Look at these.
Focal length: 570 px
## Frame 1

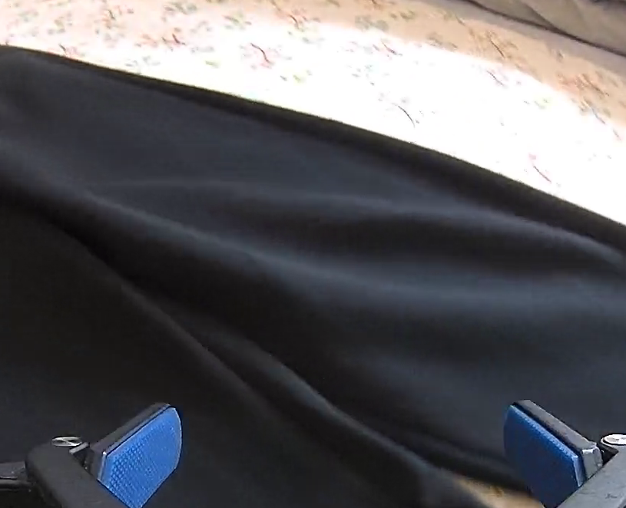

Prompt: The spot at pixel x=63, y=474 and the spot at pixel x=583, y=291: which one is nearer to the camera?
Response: spot at pixel x=63, y=474

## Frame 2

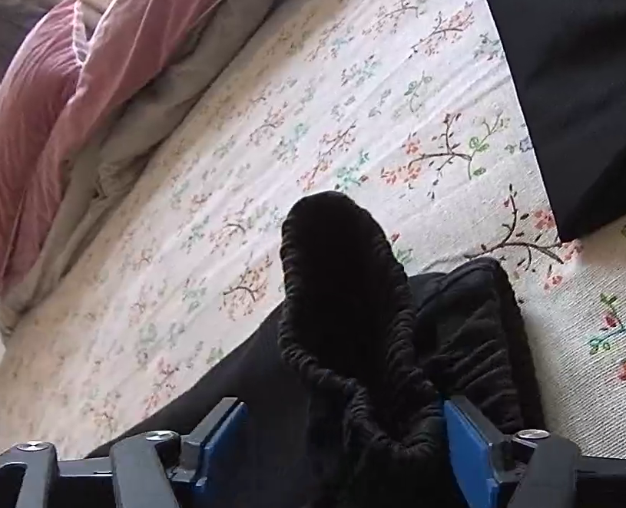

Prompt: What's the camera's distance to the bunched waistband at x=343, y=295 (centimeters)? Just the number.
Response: 16.4

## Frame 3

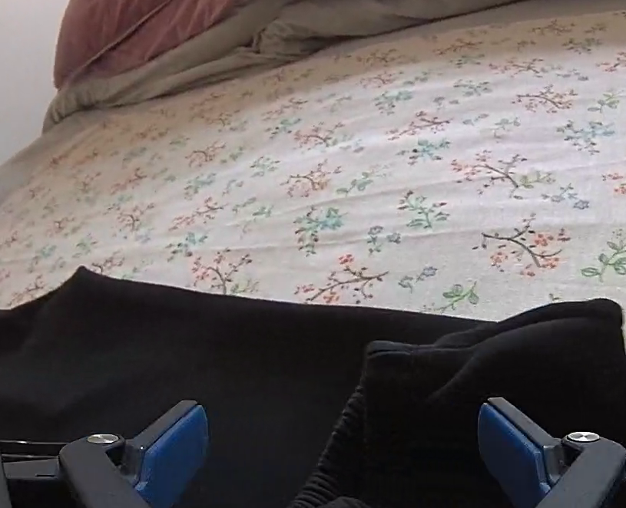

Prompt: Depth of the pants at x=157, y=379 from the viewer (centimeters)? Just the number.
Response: 34.2

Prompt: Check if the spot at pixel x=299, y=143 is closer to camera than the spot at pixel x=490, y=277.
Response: no

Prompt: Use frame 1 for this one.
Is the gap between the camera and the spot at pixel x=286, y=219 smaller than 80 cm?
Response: yes

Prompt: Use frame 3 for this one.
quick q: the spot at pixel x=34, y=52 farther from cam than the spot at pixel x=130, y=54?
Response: yes

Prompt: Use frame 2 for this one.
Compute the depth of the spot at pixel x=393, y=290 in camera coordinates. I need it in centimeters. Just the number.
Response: 16.9

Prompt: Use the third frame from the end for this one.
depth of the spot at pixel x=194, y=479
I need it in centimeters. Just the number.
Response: 22.0

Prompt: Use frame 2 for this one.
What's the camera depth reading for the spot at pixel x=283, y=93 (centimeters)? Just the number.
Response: 54.5

